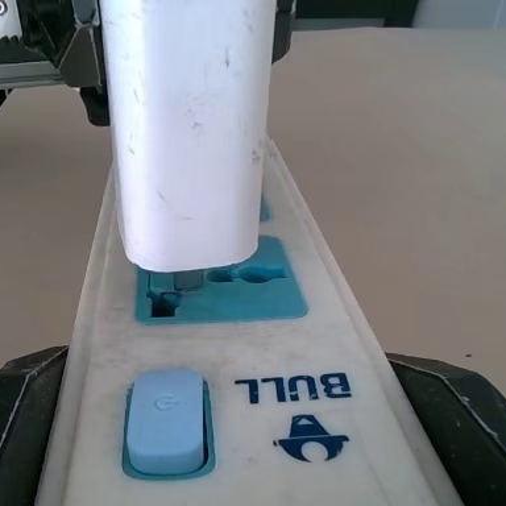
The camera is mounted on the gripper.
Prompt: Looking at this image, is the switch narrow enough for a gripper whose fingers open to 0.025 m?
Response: Yes

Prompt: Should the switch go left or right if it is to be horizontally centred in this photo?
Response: Right

